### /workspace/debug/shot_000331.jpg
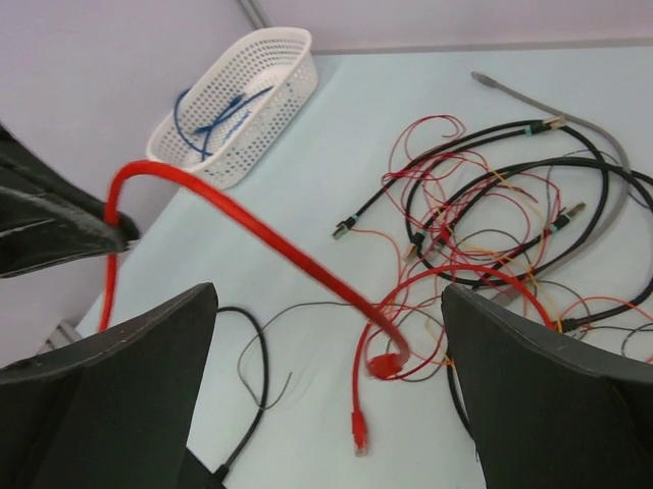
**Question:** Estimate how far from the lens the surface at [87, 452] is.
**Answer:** The camera is 7.1cm from the surface at [87, 452].

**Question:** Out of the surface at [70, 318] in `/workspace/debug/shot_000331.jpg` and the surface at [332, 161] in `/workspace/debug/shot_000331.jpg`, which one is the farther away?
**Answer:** The surface at [70, 318] in `/workspace/debug/shot_000331.jpg` is farther.

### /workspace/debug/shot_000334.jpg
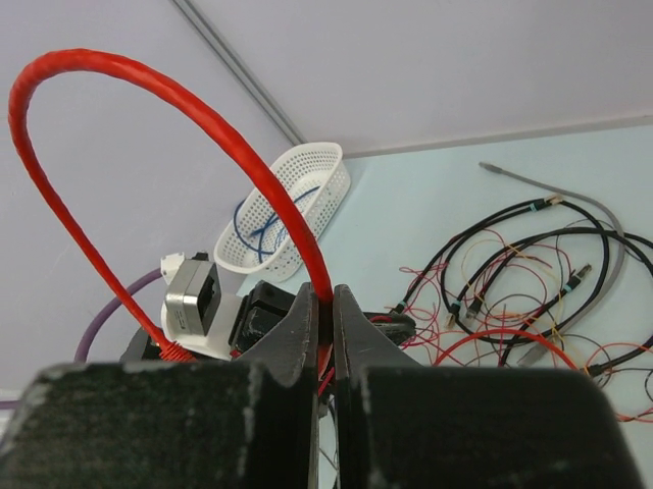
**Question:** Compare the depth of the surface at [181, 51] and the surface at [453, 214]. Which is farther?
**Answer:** The surface at [181, 51] is farther.

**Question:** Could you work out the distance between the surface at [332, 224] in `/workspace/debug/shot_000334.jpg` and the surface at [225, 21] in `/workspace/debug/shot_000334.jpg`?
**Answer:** Looks like 47.6cm.

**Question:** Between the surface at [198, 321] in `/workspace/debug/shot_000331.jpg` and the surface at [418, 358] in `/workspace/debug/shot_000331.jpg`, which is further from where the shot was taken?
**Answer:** It would be the surface at [418, 358] in `/workspace/debug/shot_000331.jpg`.

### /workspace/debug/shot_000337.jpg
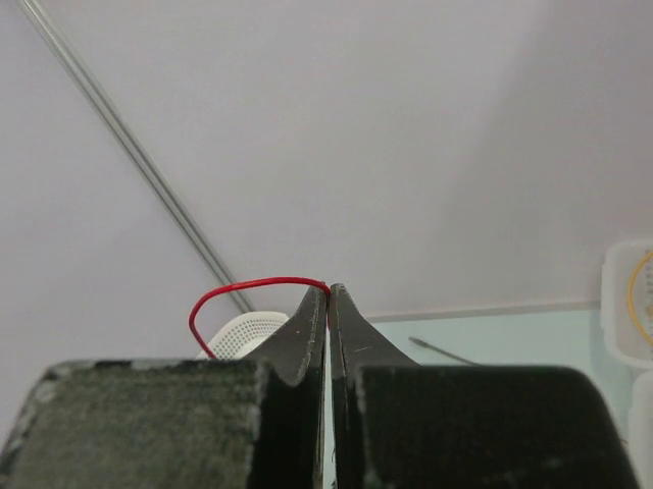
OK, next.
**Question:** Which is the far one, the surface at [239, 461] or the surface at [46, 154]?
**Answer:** the surface at [46, 154]

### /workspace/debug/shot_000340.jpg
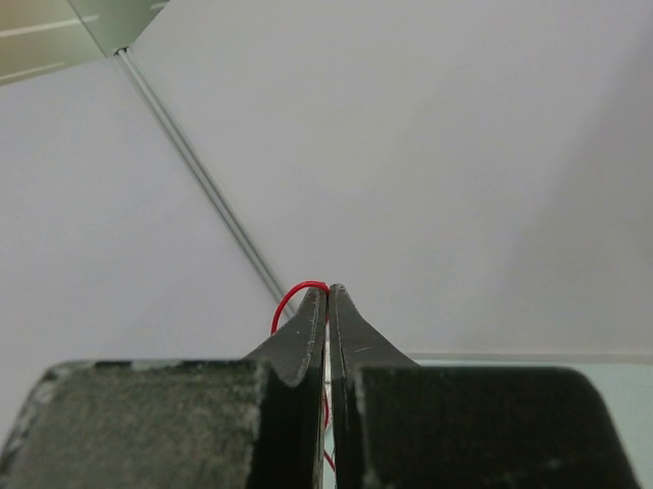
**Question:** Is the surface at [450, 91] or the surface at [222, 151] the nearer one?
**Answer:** the surface at [450, 91]

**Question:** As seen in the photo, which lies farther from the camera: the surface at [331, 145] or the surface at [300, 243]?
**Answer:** The surface at [300, 243] is more distant.

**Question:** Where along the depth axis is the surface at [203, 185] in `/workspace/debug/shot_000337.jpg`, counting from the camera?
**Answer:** The camera is 92.1cm from the surface at [203, 185] in `/workspace/debug/shot_000337.jpg`.

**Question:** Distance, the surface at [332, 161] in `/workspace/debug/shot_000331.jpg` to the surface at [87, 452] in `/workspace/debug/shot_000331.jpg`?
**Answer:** roughly 59.2cm

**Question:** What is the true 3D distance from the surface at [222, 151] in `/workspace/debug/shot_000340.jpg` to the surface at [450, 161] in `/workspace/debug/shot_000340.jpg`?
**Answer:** ~52.7cm

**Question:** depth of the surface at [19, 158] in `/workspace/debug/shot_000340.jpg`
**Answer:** Maybe 72.8cm.

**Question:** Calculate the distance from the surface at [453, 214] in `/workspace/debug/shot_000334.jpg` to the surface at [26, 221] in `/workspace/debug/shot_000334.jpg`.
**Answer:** Close to 72.4cm.

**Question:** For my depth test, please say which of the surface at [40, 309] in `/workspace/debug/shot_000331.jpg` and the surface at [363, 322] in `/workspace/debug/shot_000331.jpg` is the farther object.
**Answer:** I think the surface at [40, 309] in `/workspace/debug/shot_000331.jpg`.

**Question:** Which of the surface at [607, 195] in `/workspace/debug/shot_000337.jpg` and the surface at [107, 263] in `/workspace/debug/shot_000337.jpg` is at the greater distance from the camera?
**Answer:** The surface at [107, 263] in `/workspace/debug/shot_000337.jpg`, by depth.

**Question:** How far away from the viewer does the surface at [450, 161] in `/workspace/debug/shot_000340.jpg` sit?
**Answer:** The camera is 68.1cm from the surface at [450, 161] in `/workspace/debug/shot_000340.jpg`.

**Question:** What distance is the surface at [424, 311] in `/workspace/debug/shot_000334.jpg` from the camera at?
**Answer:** Somewhere near 60.6cm.

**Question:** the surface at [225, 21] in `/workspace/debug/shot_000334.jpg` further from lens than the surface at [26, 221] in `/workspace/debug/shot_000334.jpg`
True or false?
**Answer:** True.

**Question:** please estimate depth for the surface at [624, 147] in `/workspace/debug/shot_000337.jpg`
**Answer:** Close to 56.3cm.

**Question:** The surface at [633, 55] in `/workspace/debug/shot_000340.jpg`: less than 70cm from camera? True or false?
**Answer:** True.

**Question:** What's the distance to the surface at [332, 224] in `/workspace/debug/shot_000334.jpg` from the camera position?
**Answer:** Roughly 86.5cm from the viewpoint.

